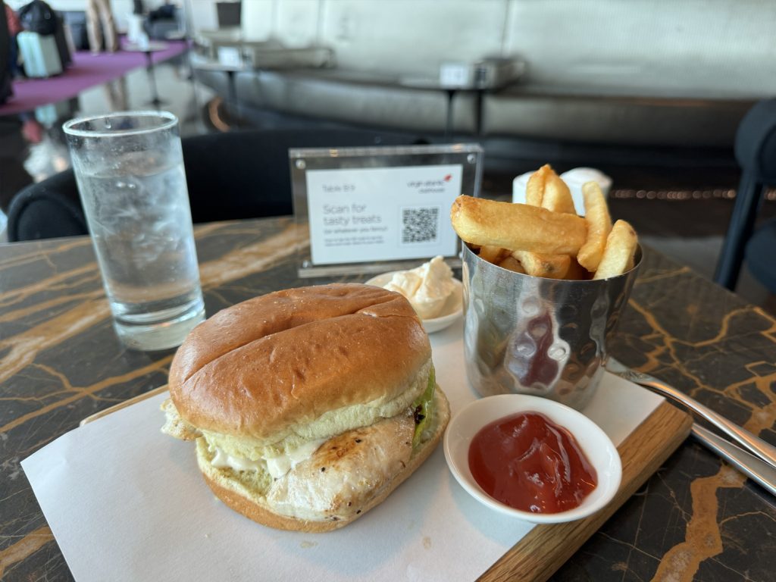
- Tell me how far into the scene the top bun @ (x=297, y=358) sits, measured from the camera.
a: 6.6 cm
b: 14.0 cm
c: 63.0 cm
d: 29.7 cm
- d
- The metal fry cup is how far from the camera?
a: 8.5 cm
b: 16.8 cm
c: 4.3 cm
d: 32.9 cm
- d
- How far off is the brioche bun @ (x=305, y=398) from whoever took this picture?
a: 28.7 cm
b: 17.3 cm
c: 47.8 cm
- a
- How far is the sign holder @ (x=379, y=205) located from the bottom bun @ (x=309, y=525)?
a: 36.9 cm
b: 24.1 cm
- b
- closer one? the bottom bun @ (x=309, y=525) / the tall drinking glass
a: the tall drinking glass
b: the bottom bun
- b
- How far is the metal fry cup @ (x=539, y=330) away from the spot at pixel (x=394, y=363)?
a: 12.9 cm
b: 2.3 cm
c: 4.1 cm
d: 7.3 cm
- d
